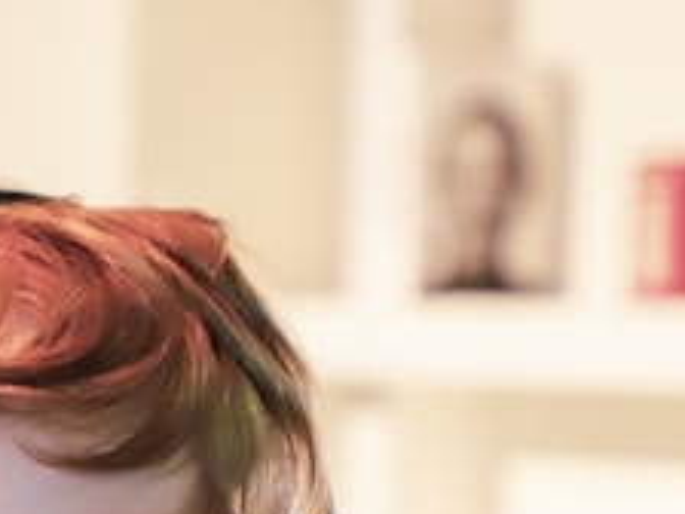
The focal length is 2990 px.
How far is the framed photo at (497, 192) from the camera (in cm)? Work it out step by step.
Edges: (503, 62), (492, 293)
Actual size ≈ 20.0 cm
Size in the image = √((503 − 492)² + (293 − 62)²) = 231 px
Depth = focal length × actual size / size in the image = 2990 × 20.0 / 231 = 258.9 cm
